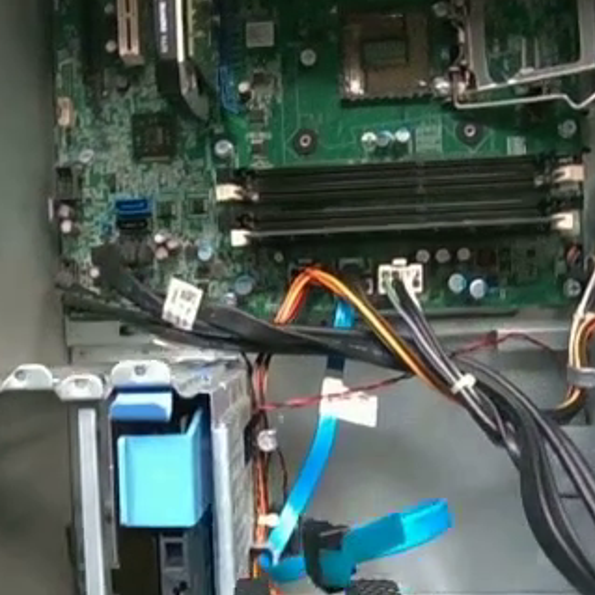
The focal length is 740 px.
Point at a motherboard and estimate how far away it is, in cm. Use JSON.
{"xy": [336, 71], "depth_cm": 34.2}
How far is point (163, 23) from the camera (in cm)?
28.0
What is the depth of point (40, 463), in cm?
33.5
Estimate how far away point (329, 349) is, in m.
0.29
